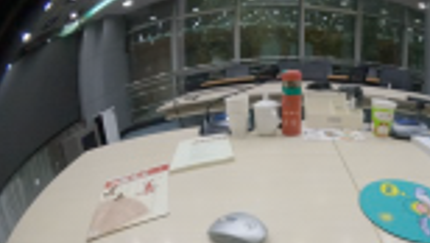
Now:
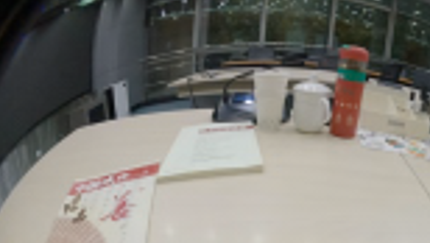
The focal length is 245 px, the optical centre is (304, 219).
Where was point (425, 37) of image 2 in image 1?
[397, 34]
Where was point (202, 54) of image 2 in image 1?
[182, 76]
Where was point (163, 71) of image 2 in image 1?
[146, 95]
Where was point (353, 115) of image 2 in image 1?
[296, 119]
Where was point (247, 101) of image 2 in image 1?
[226, 118]
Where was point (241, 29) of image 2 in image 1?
[217, 45]
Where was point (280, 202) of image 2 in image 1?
[243, 174]
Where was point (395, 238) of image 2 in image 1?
[308, 183]
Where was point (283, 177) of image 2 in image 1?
[246, 162]
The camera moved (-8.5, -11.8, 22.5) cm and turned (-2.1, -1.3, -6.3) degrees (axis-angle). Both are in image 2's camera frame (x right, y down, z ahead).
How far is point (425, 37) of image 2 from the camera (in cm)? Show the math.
In image 1: (397, 34)
Lens distortion: too large to triangulate
Estimated depth: about 382.0 cm
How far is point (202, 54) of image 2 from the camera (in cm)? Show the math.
In image 1: (182, 76)
Lens distortion: too large to triangulate
Estimated depth: about 372.8 cm
